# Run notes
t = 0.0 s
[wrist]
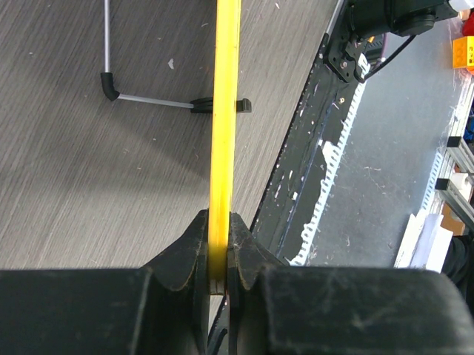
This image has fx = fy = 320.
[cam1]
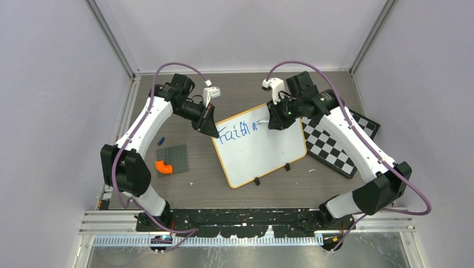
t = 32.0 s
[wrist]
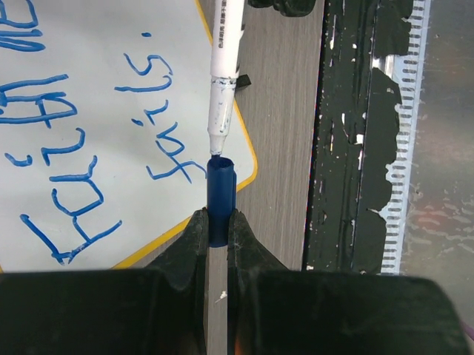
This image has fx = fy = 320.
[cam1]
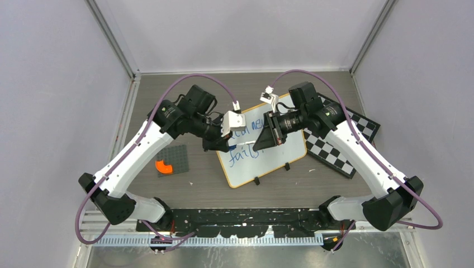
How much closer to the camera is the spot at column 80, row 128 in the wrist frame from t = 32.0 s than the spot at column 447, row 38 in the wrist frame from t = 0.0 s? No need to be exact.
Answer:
55 centimetres
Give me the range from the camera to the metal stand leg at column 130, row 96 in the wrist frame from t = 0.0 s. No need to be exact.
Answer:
31 centimetres
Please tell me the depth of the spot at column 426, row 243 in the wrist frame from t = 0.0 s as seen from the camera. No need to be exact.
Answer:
70 centimetres
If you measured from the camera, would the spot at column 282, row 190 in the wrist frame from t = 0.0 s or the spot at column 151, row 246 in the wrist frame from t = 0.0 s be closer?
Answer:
The spot at column 151, row 246 in the wrist frame from t = 0.0 s
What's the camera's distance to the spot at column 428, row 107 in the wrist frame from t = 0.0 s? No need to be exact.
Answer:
73 centimetres
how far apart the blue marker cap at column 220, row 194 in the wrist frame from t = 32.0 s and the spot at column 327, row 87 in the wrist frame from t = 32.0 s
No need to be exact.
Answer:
32 centimetres
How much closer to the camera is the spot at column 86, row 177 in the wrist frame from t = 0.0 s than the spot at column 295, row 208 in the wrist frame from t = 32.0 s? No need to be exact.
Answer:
12 centimetres
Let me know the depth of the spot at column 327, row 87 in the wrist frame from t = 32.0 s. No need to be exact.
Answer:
40 centimetres
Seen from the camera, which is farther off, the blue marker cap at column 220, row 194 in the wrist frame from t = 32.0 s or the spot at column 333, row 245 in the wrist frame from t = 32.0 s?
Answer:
The spot at column 333, row 245 in the wrist frame from t = 32.0 s
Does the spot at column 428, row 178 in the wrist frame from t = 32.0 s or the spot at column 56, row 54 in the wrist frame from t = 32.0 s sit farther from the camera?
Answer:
The spot at column 428, row 178 in the wrist frame from t = 32.0 s
